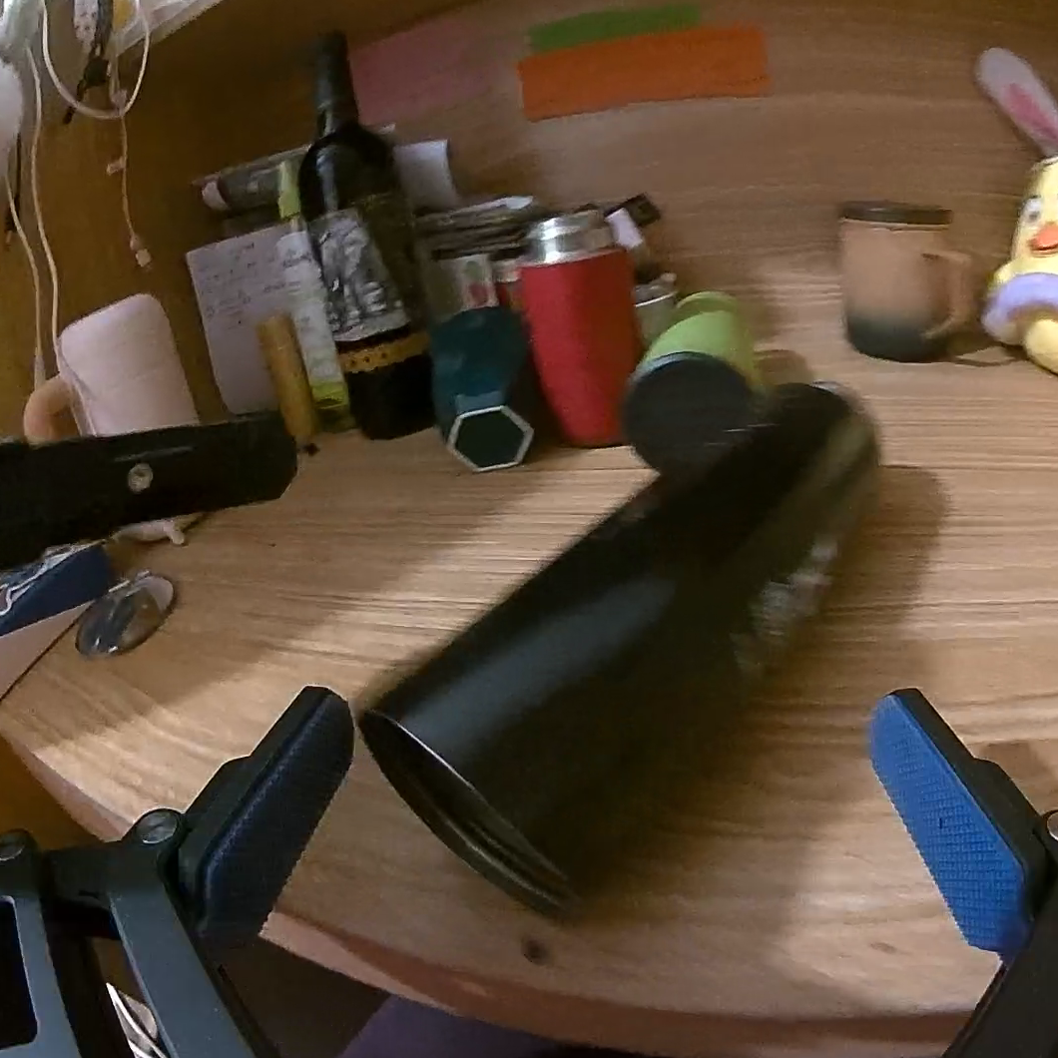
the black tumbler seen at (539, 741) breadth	55 millimeters
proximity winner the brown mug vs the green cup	the green cup
